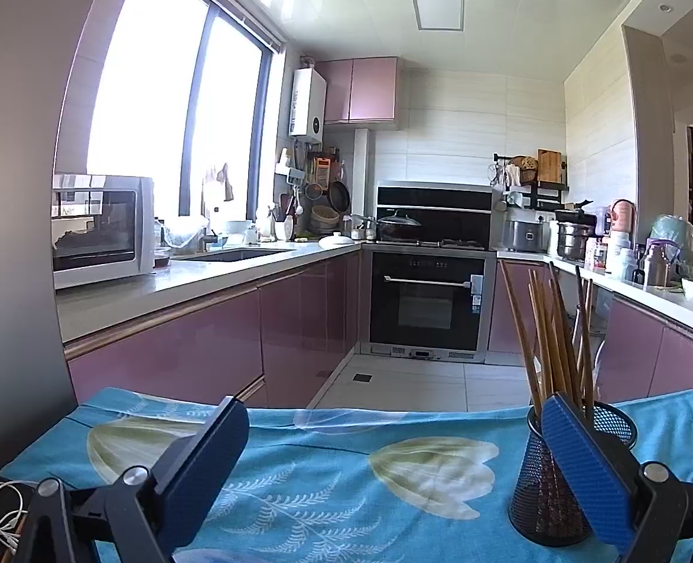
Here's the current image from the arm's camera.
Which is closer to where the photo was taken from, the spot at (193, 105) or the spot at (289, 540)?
spot at (289, 540)

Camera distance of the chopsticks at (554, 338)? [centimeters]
26.1

